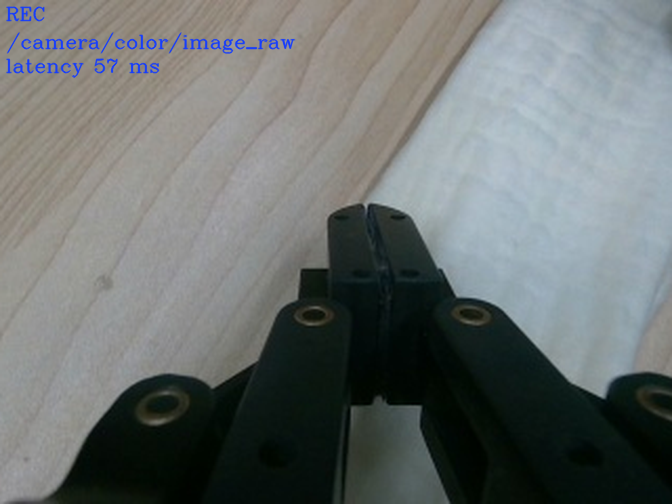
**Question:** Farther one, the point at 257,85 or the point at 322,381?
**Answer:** the point at 257,85

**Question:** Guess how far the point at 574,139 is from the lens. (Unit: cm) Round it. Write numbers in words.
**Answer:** thirteen centimetres

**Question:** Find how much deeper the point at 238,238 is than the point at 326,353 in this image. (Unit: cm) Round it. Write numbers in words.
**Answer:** five centimetres

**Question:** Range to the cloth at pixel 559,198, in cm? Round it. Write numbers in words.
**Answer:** twelve centimetres

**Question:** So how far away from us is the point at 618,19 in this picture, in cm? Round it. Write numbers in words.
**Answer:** fifteen centimetres

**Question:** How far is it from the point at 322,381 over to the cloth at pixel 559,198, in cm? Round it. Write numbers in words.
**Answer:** nine centimetres

